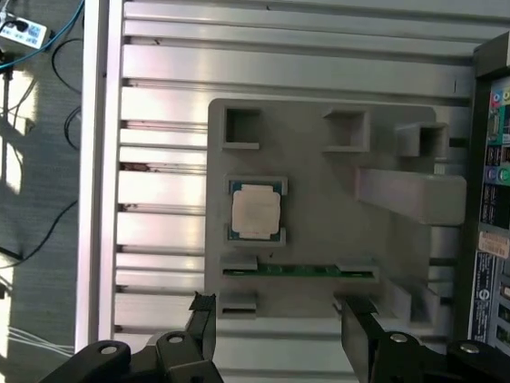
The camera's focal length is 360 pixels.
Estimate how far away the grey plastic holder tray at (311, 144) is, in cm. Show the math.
True size ≈ 20.4 cm
Edges: (319, 316), (326, 104)
Size in pixels = √((326 - 319)² + (316 - 104)²) = 212 px
Distance from the camera = focal length · true size / size in pixels = 360 · 20.4 / 212 = 34.6 cm
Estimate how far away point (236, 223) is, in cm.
32.5
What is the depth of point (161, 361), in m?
0.10
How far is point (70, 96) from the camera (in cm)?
113.8
